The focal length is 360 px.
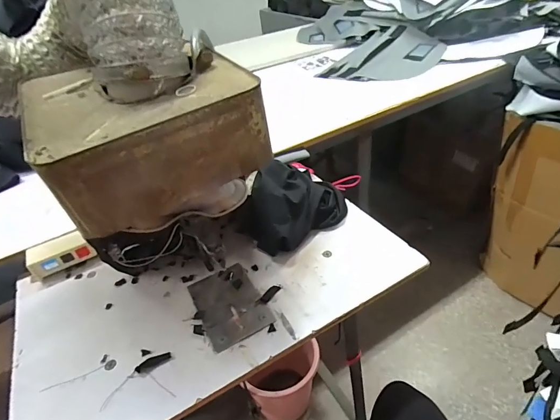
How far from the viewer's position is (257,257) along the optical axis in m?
0.629

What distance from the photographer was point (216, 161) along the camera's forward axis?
1.320 ft

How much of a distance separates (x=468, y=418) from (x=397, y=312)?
0.344 meters

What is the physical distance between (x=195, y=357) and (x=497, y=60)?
1.171 m

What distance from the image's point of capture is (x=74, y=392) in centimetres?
47.4

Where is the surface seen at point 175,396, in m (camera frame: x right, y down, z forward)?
(-0.131, 0.234, 0.454)

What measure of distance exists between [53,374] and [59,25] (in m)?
0.460

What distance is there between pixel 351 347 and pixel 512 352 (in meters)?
0.705

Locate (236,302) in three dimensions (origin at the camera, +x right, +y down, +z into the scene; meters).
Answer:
(-0.066, 0.143, 0.555)

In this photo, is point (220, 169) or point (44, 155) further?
point (220, 169)

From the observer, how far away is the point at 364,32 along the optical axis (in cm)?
136.1

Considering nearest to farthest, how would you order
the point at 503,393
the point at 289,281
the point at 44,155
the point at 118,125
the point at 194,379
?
the point at 44,155 → the point at 118,125 → the point at 194,379 → the point at 289,281 → the point at 503,393

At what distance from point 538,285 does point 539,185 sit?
1.134ft

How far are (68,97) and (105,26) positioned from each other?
99mm

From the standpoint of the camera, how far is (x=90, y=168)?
0.335 metres

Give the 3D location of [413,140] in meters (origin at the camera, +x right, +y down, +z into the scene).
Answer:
(0.562, -0.292, 1.495)

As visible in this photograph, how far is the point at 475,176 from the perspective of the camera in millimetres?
1359

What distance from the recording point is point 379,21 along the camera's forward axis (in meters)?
1.340

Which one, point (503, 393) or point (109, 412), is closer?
point (109, 412)

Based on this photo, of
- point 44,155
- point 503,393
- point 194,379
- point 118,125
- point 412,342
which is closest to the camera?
point 44,155

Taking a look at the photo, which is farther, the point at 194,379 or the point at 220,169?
the point at 194,379

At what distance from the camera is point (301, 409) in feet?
3.423

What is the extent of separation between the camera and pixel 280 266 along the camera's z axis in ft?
1.993
